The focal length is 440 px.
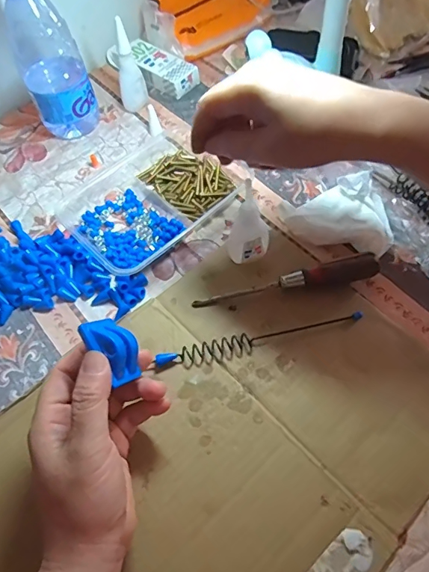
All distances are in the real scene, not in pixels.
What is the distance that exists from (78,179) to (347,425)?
356 millimetres

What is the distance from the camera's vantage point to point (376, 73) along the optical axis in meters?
0.533

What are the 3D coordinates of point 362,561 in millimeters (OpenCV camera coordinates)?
(93, 172, 277)

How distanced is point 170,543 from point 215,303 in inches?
7.01

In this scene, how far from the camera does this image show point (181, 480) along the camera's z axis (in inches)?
12.01

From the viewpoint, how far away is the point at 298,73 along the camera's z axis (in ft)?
0.891

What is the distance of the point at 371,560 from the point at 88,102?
0.491 m

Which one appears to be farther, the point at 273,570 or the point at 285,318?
the point at 285,318

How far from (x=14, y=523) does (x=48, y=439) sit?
0.317ft

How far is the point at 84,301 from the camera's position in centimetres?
38.6

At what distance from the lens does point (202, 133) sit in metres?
0.304

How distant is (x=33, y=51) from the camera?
449 millimetres

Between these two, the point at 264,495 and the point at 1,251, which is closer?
the point at 264,495

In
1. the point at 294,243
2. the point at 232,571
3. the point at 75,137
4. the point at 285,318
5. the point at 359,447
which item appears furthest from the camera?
the point at 75,137

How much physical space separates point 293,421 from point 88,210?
272 mm

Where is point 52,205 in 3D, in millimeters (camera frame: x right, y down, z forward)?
(-166, -83, 454)

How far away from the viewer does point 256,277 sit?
0.388 meters

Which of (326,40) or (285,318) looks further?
(326,40)

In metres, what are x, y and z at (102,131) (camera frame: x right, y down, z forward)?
(-0.129, -0.178, 0.509)

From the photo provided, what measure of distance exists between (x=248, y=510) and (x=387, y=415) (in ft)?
0.397

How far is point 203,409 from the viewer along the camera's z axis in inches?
12.98

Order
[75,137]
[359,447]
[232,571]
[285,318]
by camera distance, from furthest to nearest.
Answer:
1. [75,137]
2. [285,318]
3. [359,447]
4. [232,571]

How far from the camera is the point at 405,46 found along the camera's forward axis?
0.543m
